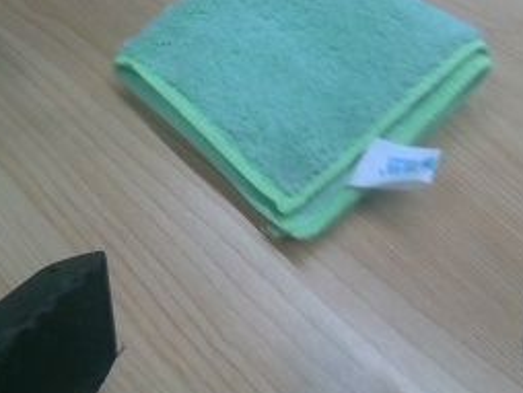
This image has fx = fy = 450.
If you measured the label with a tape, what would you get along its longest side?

1.1 inches

